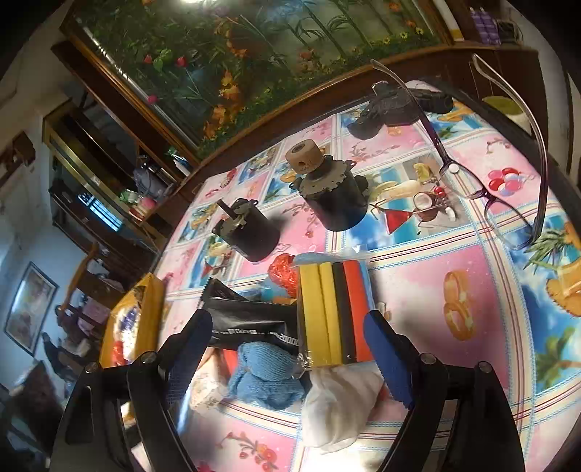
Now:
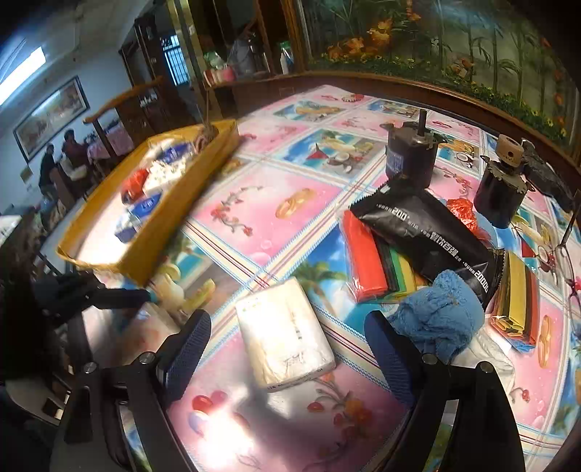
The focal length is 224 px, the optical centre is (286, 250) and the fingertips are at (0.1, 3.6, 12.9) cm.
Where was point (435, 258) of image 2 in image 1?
[247, 340]
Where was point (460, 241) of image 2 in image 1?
[253, 321]
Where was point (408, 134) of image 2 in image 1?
[230, 226]
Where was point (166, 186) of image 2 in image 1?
[133, 349]
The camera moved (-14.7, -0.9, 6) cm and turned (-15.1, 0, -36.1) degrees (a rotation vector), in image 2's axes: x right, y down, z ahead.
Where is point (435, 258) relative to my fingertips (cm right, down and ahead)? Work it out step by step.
In image 1: (247, 340)
Lens distortion: too large to triangulate
Depth by eye ≈ 12.9 cm
Right of the camera ≈ 10.2 cm
Down from the camera ≈ 0.5 cm
Offset = (right, down, depth) − fingertips = (10.2, 0.5, 12.9) − (0.1, 3.6, 12.9) = (10.1, -3.1, 0.0) cm
Is that point where the fingertips would close? no
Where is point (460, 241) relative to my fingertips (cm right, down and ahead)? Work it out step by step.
In image 1: (253, 321)
Lens distortion: too large to triangulate
Depth by eye ≈ 11.9 cm
Right of the camera ≈ 11.9 cm
Down from the camera ≈ -0.6 cm
Offset = (right, down, depth) − fingertips = (11.9, -0.6, 11.9) − (0.1, 3.6, 12.9) = (11.8, -4.2, -1.0) cm
Is that point where the fingertips would close? no
